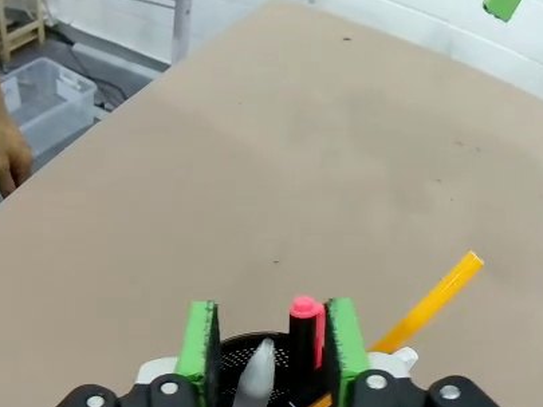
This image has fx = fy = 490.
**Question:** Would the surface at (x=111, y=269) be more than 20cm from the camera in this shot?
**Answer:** yep

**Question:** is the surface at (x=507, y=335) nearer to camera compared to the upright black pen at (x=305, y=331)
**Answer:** nope

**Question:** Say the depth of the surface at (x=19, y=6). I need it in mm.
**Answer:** 2075

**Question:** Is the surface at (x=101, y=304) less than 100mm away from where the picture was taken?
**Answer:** nope

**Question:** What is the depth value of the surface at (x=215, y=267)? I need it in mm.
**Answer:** 330

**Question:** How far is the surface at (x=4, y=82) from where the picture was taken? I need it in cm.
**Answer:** 162.5

